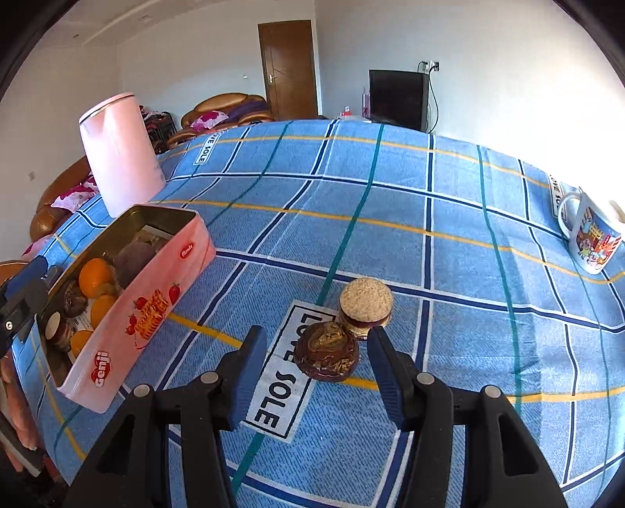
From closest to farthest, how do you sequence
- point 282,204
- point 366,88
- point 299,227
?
point 299,227
point 282,204
point 366,88

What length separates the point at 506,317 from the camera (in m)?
0.143

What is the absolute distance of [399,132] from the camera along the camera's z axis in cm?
30.1

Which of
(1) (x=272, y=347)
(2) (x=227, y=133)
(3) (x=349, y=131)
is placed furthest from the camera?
(2) (x=227, y=133)

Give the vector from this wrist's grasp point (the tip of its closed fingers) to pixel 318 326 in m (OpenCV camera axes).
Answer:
(0.001, -0.003, 0.010)

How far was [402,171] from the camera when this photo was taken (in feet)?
0.934

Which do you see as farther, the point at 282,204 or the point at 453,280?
the point at 282,204

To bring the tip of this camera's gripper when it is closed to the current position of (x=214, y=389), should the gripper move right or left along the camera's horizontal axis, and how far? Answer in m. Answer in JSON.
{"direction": "left", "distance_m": 0.036}

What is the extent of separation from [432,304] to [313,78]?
4.519 m

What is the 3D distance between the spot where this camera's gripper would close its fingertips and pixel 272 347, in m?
0.040

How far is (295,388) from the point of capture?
0.132 metres

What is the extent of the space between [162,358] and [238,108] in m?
3.665

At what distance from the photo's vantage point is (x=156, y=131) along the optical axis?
2617 mm

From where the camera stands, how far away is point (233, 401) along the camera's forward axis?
69 mm

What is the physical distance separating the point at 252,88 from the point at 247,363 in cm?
434.7

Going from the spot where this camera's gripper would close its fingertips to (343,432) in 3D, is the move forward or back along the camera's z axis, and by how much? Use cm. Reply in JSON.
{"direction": "back", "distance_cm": 1.8}

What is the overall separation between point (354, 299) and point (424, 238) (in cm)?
12.1

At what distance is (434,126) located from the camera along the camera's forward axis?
1248 mm

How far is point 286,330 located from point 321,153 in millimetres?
264

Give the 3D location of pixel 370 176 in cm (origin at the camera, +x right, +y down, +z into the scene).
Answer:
(7.2, -12.1, 29.0)

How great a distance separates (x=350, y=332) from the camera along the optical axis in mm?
137

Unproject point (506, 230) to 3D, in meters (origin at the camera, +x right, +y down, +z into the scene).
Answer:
(0.229, -0.047, 0.219)

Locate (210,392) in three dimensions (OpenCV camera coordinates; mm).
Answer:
(-36, 42, 69)

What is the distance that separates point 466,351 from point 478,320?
2.9cm

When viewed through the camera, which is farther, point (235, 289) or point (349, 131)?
point (349, 131)

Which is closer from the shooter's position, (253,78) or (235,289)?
(235,289)

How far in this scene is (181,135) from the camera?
8.529ft
